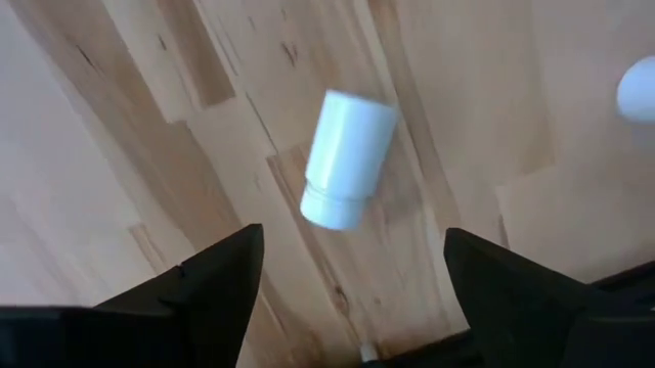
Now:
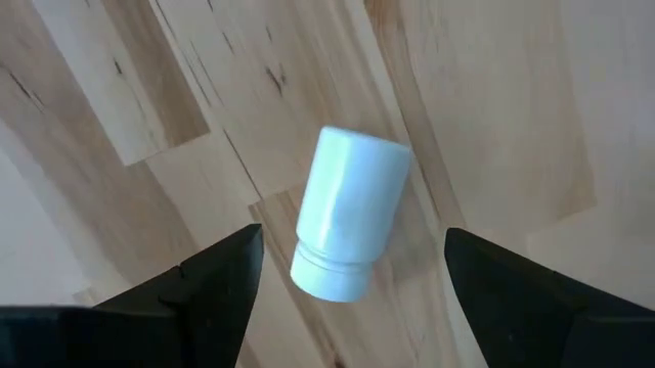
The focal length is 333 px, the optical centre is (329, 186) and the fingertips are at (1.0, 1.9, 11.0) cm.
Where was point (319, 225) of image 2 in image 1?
[323, 171]
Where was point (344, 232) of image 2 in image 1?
[343, 177]
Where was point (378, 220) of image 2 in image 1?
[369, 166]
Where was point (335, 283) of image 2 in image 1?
[333, 214]
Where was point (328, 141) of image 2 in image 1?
[330, 104]
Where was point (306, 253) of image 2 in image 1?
[312, 191]
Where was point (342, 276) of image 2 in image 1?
[339, 209]
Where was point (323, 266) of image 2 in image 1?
[325, 201]
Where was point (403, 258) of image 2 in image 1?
[393, 203]
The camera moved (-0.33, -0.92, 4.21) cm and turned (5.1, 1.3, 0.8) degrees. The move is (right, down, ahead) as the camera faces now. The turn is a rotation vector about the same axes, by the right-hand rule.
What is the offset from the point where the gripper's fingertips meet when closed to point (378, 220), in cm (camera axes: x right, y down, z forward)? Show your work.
In image 1: (369, 166)
Lens distortion: small
Corrected for the turn = (369, 166) rotated by (-5.1, -1.3, -0.8) degrees = (361, 195)
Disparity in y = 195 - 220 = -25 px
Pixels from centre = 195 - 186 = 9 px
Depth = (focal length * move down - pixels from centre * move ahead) / disparity = (333 * (-0.92) - 9 * 4.21) / (-25) = (-306.36 - 37.89) / (-25) = -344.25 / (-25) = 13.8 cm
Right of the camera = (x - centre x) * depth / focal length = (378 - 329) * 13.8 / 333 = 2.0 cm
Down from the camera = (y - centre y) * depth / focal length = (220 - 186) * 13.8 / 333 = 1.4 cm
Offset = (right, down, depth) - fingertips = (2.0, 1.4, 13.8) - (1.0, 1.9, 11.0) = (1.0, -0.5, 2.8) cm
Between the fingers? no
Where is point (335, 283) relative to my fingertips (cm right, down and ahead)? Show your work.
In image 1: (333, 214)
Lens distortion: small
Corrected for the turn = (333, 214) rotated by (-5.1, -1.3, -0.8) degrees = (326, 244)
Disparity in y = 244 - 283 = -39 px
Pixels from centre = 244 - 186 = 58 px
Depth = (focal length * move down - pixels from centre * move ahead) / disparity = (333 * (-0.92) - 58 * 4.21) / (-39) = (-306.36 - 244.18) / (-39) = -550.54 / (-39) = 14.1 cm
Right of the camera = (x - centre x) * depth / focal length = (335 - 329) * 14.1 / 333 = 0.3 cm
Down from the camera = (y - centre y) * depth / focal length = (283 - 186) * 14.1 / 333 = 4.1 cm
Offset = (right, down, depth) - fingertips = (0.3, 4.1, 14.1) - (1.0, 1.9, 11.0) = (-0.7, 2.2, 3.1) cm
Between the fingers? no
